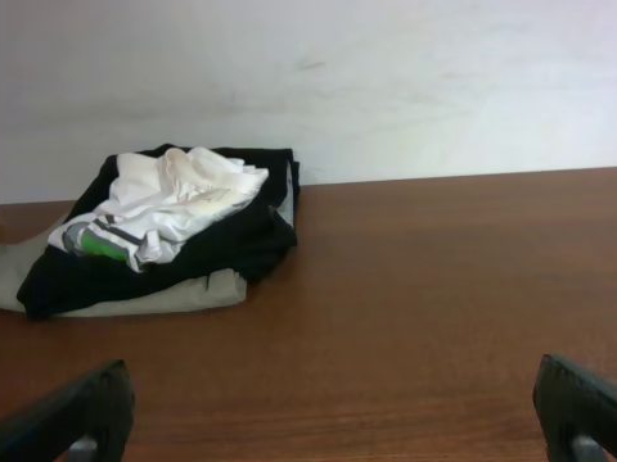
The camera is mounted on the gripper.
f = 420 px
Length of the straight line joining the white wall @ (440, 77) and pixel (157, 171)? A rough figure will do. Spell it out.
thirty-eight centimetres
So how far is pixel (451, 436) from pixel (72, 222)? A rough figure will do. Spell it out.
forty centimetres
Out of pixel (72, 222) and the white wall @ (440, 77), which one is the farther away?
the white wall @ (440, 77)
